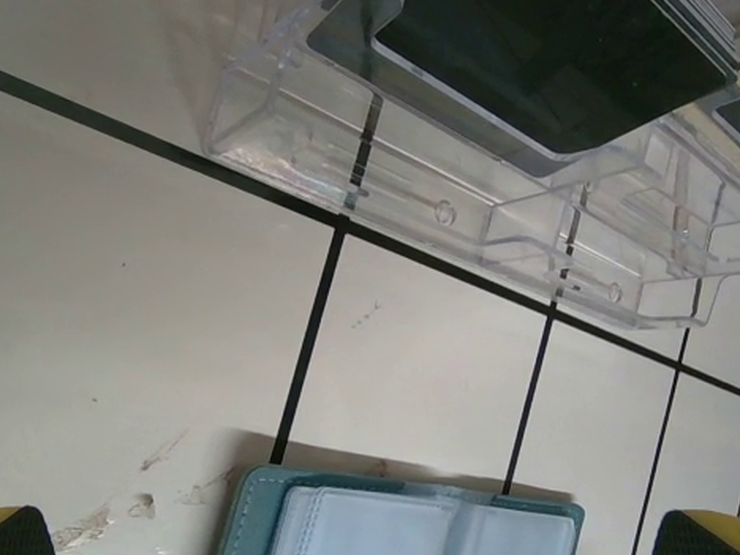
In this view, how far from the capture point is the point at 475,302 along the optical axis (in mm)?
212

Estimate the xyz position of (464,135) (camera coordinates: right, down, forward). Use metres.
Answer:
(0.025, -0.037, 0.169)

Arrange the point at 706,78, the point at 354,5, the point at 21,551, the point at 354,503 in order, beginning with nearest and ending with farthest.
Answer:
the point at 21,551, the point at 354,5, the point at 706,78, the point at 354,503

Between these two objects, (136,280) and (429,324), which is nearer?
(136,280)

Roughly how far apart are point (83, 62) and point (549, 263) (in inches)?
6.52

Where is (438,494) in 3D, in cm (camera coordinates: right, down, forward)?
(2.2, 7.0, 19.9)

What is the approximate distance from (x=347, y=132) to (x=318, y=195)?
2.0 centimetres

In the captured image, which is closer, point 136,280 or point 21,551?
point 21,551

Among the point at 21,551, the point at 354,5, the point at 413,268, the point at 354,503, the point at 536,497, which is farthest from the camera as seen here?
the point at 536,497

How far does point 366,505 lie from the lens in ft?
0.563

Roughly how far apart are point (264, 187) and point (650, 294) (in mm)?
188

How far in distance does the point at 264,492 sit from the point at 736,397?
0.281m

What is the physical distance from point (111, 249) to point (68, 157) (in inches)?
0.86

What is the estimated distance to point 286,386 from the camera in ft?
0.560

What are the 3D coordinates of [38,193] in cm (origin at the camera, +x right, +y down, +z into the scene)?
(-7.1, -1.8, 13.2)

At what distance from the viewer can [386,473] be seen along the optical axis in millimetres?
194

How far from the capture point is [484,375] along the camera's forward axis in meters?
0.217

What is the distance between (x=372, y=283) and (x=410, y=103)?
0.053 metres

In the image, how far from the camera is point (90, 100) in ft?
0.450

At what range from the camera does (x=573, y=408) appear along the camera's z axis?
248 millimetres

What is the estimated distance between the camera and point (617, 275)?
0.258 metres

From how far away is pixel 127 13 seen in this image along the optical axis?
141 mm
